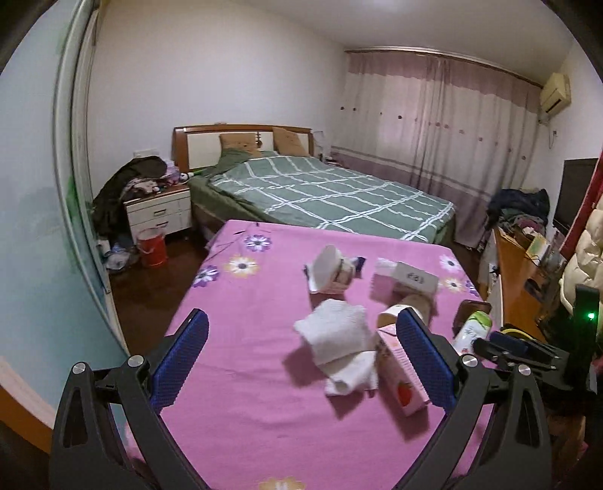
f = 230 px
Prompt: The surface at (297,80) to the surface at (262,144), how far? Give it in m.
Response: Somewhere around 1.099 m.

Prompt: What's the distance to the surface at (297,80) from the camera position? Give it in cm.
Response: Its depth is about 248.8 cm.

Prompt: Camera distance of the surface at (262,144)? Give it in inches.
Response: The depth is 97.9 in.

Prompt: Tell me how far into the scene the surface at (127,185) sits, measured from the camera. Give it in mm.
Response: Around 1400 mm.

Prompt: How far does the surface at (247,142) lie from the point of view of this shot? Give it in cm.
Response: Approximately 223.8 cm.

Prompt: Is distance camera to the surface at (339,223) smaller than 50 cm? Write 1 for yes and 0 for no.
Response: 0

